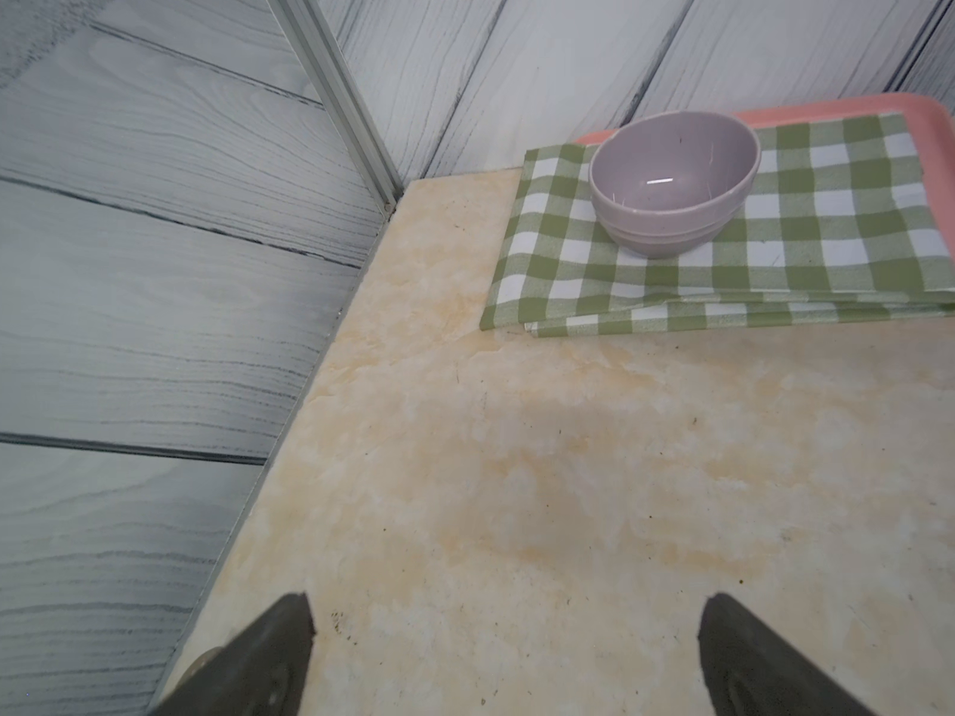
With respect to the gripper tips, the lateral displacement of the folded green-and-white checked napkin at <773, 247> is 20.0 centimetres right.
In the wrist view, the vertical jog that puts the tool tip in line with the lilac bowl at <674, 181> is 7.1 centimetres up.
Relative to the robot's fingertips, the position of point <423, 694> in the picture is lower.
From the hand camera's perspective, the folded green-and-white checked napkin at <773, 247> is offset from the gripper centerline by 3.5 centimetres up.
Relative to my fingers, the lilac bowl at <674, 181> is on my right.
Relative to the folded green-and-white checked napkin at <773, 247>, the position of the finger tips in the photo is lower.
